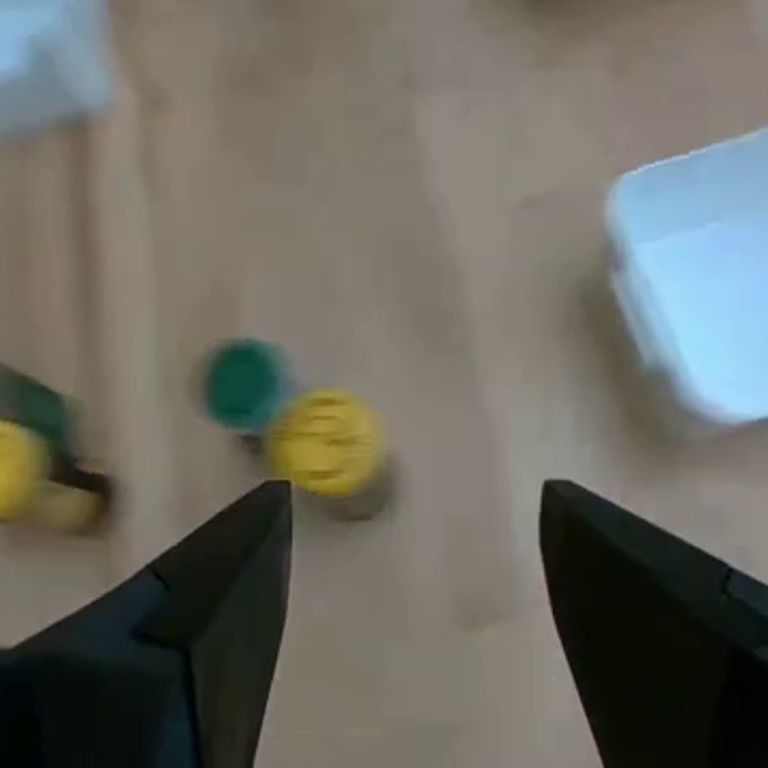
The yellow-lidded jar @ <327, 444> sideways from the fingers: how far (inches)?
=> Left: 0.8 inches.
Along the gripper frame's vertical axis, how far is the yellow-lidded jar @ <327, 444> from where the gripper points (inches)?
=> Down: 3.0 inches.
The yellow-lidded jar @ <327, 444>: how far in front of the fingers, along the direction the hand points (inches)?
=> About 7.2 inches.
